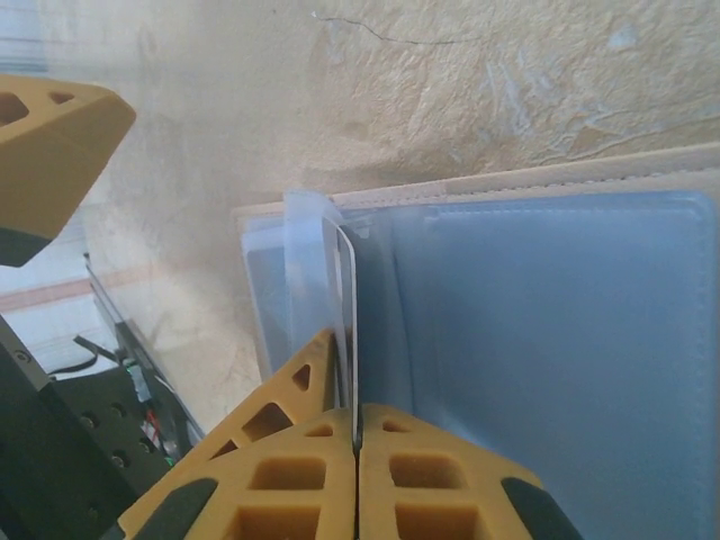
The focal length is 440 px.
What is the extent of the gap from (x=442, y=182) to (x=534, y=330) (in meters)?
0.036

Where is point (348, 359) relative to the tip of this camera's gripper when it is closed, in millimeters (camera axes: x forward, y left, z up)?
(27, 3, 9)

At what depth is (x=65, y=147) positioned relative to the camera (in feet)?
0.441

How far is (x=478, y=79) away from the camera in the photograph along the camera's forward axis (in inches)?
3.28

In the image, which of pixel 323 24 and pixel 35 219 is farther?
pixel 35 219

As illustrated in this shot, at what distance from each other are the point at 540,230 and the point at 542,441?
0.142 feet

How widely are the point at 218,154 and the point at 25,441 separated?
120mm

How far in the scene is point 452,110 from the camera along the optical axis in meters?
0.089

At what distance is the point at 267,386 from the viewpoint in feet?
0.360

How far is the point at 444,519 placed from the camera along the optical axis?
0.198 feet

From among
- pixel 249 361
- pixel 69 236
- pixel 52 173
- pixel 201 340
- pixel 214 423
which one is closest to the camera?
pixel 52 173

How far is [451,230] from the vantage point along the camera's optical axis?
0.096m

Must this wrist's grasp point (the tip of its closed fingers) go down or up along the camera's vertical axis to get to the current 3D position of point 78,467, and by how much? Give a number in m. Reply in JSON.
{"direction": "down", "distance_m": 0.024}

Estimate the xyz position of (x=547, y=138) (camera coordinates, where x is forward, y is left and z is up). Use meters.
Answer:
(0.076, -0.033, 0.022)

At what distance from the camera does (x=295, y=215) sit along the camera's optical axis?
0.142 meters

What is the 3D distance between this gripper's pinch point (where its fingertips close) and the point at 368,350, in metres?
0.035

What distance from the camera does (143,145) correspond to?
0.270 meters

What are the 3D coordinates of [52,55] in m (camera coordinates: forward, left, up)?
(0.459, 0.319, 0.221)

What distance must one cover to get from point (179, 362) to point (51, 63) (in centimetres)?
38.5

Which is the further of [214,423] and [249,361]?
[214,423]

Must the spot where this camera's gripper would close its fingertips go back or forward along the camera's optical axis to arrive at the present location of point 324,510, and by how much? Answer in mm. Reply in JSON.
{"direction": "back", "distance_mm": 37}

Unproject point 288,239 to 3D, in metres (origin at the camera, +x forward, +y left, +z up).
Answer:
(0.147, 0.023, 0.009)

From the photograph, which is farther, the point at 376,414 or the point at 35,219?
the point at 35,219

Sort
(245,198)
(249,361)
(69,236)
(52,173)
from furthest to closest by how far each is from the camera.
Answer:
(69,236) > (249,361) > (245,198) > (52,173)

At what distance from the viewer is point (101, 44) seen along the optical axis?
0.294 meters

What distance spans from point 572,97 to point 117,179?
0.361 m

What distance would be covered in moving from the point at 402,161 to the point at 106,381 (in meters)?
0.133
